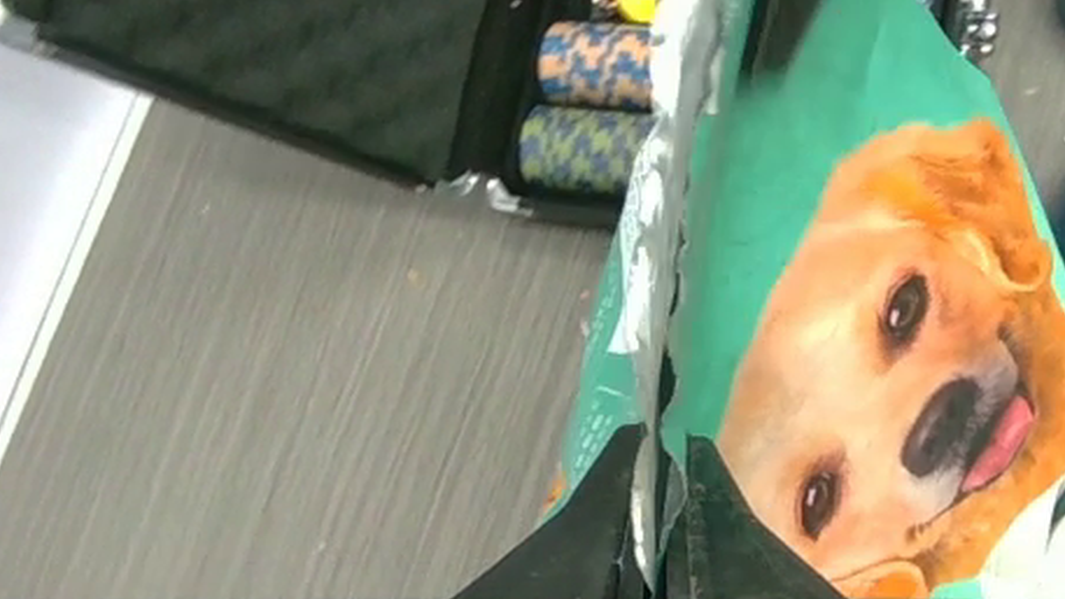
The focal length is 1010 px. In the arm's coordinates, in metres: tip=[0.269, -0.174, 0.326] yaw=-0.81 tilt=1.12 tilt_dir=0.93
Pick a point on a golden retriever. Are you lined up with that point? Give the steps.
Golden retriever: pixel (903, 416)
Where the gripper would land, going straight down: (896, 517)
Offset right in the image ≈ 0.031 m
Offset up in the image ≈ 0.011 m
Image right, in the arm's axes = (cos(yaw), sin(yaw)) = (cos(-0.81), sin(-0.81)) = (0.689, -0.724)
Image up, in the arm's axes = (-sin(yaw), cos(yaw)) = (0.724, 0.689)
Move = offset right · image right + offset up · image up = 0.031 · (0.689, -0.724) + 0.011 · (0.724, 0.689) = (0.029, -0.015) m
New position = tip + move = (0.269, -0.174) + (0.029, -0.015) = (0.298, -0.189) m
Length of the move = √(0.029² + (-0.015)²) = 0.033 m
Lined up (within 0.02 m)? 0.033 ≥ 0.02, so no
